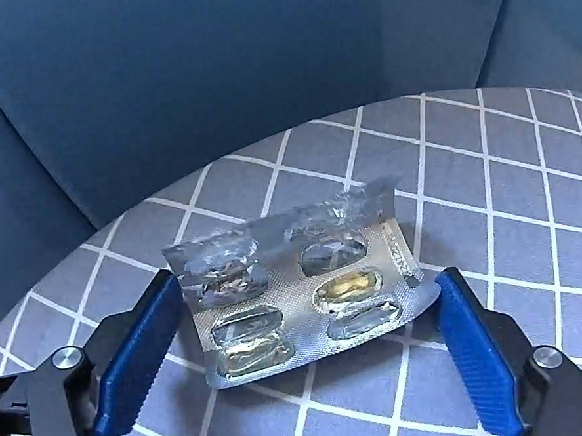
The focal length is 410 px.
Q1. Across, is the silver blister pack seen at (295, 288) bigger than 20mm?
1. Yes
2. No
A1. 1. Yes

